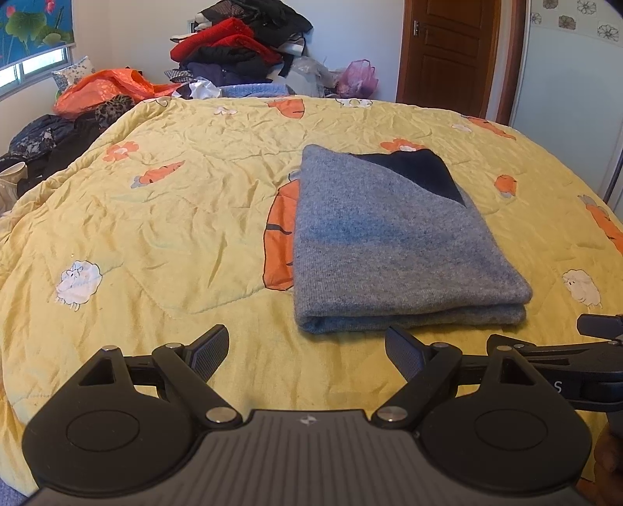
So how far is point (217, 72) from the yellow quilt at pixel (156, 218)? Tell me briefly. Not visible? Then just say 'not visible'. roughly 1489 millimeters
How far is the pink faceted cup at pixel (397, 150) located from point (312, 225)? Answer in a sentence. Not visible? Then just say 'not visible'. not visible
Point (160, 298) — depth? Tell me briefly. 229 millimeters, roughly.
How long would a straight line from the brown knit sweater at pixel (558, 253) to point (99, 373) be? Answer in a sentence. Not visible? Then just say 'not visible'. not visible
